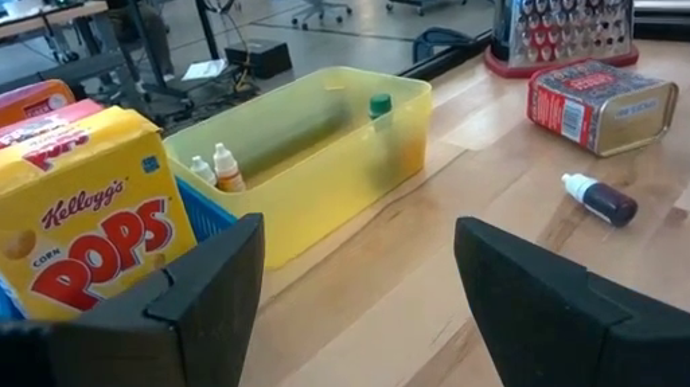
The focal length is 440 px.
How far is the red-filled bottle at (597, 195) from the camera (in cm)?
25.8
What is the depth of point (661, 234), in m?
0.25
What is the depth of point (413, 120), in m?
0.33
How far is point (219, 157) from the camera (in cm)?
34.7
